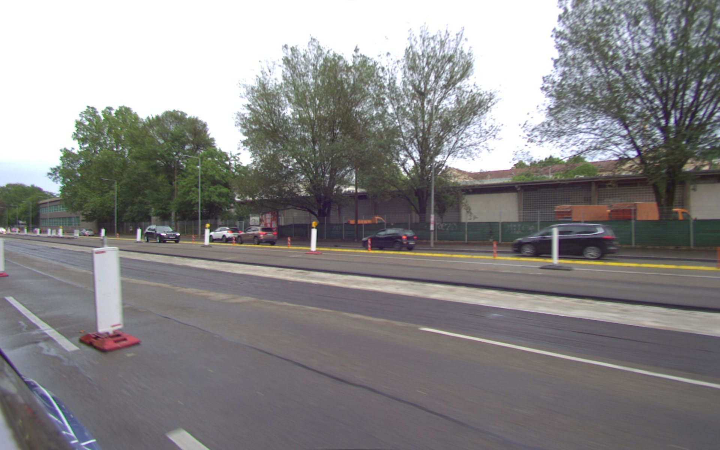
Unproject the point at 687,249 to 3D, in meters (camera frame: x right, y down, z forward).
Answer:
(17.38, 1.32, 19.52)

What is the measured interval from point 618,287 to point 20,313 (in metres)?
12.5

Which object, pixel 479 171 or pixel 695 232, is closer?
pixel 695 232

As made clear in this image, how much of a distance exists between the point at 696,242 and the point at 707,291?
16007 mm

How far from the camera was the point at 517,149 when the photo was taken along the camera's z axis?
79.7 feet

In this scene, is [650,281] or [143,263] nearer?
[650,281]

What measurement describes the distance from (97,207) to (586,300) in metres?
84.6

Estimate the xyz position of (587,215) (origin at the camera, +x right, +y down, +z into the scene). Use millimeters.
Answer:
(17315, -566, 27808)

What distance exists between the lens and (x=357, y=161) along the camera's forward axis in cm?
2916

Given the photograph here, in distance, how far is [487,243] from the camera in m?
26.7

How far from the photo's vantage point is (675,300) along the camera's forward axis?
22.4ft

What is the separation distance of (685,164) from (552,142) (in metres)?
6.31

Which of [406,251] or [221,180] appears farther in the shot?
[221,180]

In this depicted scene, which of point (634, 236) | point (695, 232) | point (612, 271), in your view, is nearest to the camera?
point (612, 271)

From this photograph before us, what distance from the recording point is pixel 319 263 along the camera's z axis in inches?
602

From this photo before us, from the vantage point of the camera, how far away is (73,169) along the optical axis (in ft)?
260

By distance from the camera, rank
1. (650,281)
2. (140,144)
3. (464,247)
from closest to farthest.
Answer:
(650,281) → (464,247) → (140,144)

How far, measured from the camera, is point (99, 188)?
7512 cm

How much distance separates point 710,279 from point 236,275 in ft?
44.2

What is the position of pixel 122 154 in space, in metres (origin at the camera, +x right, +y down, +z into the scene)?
(-48.51, -14.10, 78.05)

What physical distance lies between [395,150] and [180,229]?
4933 cm

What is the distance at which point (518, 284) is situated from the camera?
904 cm

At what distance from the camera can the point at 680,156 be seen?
666 inches
